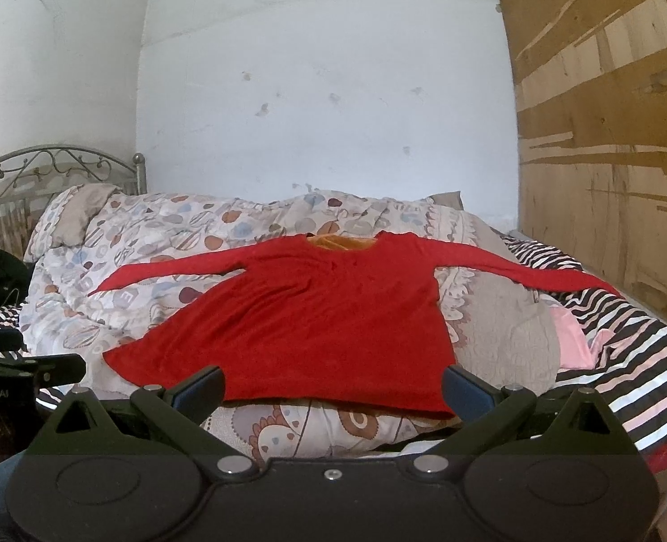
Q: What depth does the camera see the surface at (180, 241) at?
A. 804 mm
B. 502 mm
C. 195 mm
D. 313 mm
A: A
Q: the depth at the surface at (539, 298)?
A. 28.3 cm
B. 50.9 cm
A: B
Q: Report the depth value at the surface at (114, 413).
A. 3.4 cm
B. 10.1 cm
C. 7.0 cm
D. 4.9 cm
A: C
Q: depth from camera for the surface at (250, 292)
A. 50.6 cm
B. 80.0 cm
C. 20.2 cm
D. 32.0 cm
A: A
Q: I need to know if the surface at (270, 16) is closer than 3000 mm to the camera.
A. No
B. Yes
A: B
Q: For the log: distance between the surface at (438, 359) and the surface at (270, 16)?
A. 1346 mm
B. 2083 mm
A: B
